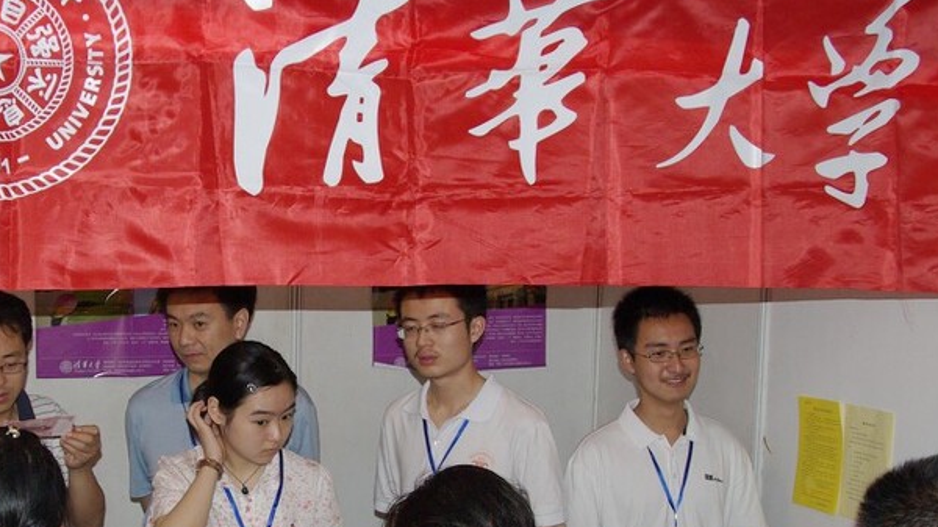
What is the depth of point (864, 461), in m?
3.250
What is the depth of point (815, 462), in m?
3.433
